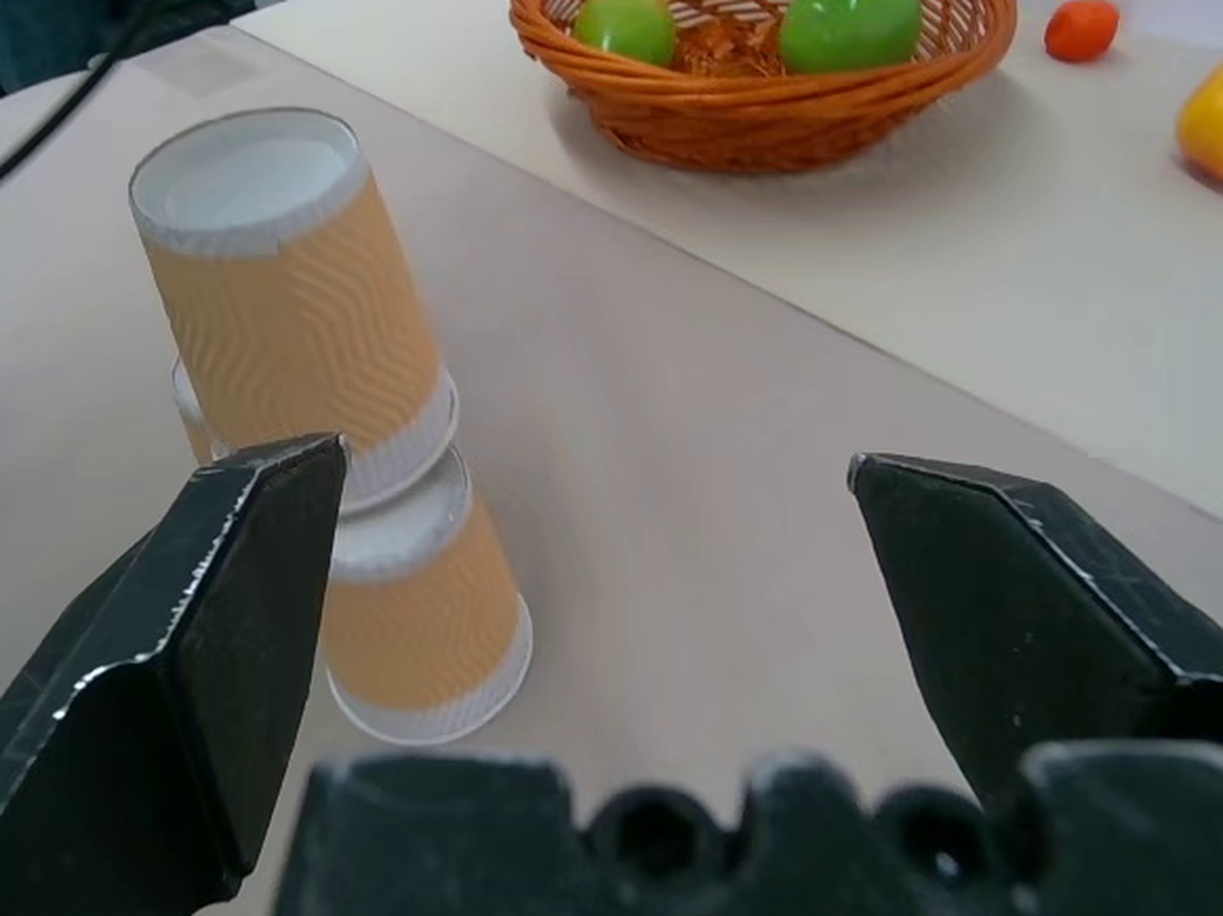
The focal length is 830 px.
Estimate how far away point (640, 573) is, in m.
0.292
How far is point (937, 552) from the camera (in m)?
0.085
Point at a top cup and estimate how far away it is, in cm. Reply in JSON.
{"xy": [299, 297], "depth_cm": 17.1}
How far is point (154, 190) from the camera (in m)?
0.173
